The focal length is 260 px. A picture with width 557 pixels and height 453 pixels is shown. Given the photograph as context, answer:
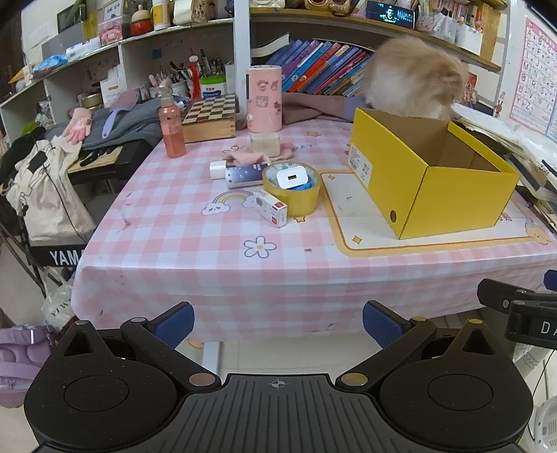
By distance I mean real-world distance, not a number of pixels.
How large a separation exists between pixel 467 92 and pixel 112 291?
1177mm

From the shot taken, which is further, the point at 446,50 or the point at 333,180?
the point at 446,50

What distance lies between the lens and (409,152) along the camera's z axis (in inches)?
11.04

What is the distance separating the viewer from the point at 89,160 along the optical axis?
0.498 m

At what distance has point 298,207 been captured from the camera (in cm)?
35.5

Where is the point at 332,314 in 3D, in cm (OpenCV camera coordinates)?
(7.7, 10.7, 36.8)

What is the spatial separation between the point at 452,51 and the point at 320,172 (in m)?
0.756

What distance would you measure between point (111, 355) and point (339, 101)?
0.763 m

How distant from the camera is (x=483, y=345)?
0.217 feet

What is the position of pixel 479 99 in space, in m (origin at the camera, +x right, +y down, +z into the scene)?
(0.787, -0.557, 0.683)

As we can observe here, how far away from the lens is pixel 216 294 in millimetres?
324

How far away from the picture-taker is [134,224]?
35.1cm

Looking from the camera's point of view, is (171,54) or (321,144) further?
(171,54)

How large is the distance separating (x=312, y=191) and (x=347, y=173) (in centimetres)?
14.9

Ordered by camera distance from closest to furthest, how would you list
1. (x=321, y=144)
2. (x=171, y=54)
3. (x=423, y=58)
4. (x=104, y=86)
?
(x=423, y=58) → (x=321, y=144) → (x=104, y=86) → (x=171, y=54)

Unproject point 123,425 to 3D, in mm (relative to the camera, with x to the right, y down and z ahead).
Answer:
(-34, 40, 38)

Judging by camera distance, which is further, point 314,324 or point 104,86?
point 104,86

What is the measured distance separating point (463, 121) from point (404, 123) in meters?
0.303

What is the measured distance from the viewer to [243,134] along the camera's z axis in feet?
1.922

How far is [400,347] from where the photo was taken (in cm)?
7.2

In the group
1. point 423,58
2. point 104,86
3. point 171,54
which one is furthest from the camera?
point 171,54

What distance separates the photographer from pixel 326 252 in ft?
1.049

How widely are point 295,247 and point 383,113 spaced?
12.18 inches
